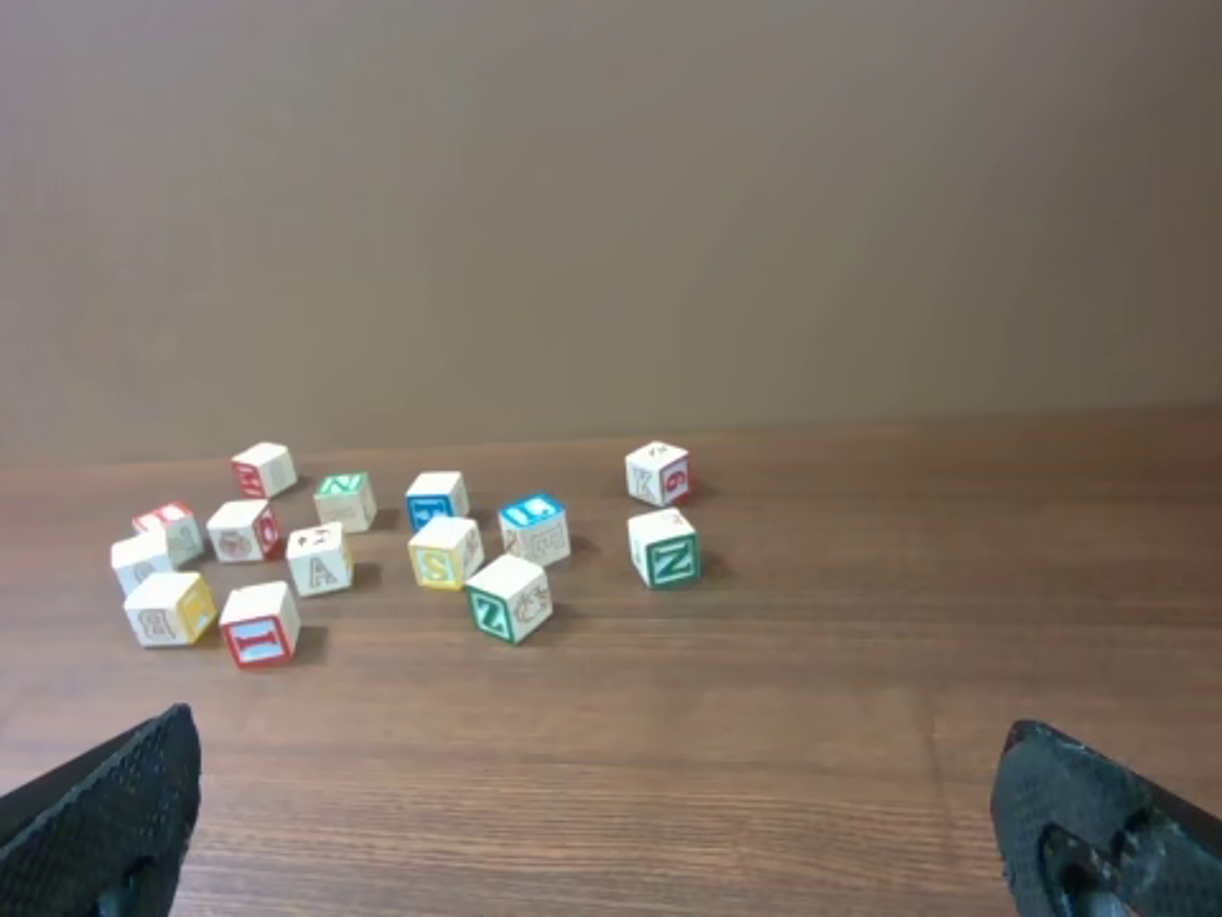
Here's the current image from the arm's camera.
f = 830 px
is a 0.03 meters opening between the fingers too small for the pale wooden cube near (444,548)? Yes or no? yes
Estimate the width of the green-faced cube near (665,551): is it above 0.02 meters? Yes or no? yes
Is the green-faced cube near (665,551) found to the left or right of the pale wooden cube near (444,548) in this wrist-cam image? right
Find the top cube near (660,462) in the image. Is the pale wooden cube near (444,548) to the right or left of it? left
